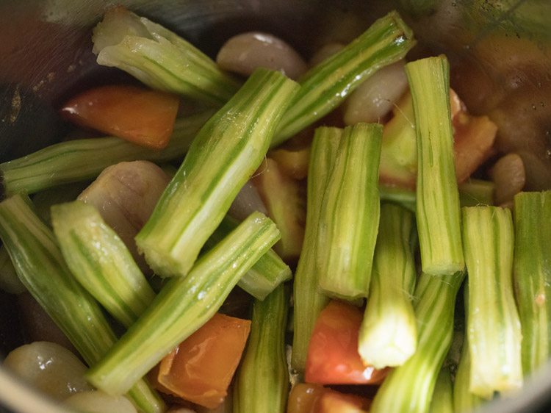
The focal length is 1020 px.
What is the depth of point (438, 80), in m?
0.327
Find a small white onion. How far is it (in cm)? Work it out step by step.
Position in the image: (127, 199)
Endpoints: (128, 162), (140, 268)
Apparent size = sqrt((140 - 128)^2 + (268 - 162)^2) = 107 px
True size ≈ 3.3 cm
Distance from the camera = focal length * true size / apparent size = 1020 * 3.3 / 107 = 31.5 cm
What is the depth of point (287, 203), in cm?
33.6
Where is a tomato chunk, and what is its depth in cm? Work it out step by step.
Position in the image: (126, 112)
Endpoints: (63, 105), (175, 120)
Apparent size = sqrt((175 - 63)^2 + (120 - 105)^2) = 113 px
True size ≈ 3.8 cm
Distance from the camera = focal length * true size / apparent size = 1020 * 3.8 / 113 = 34.3 cm
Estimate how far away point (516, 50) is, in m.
0.341
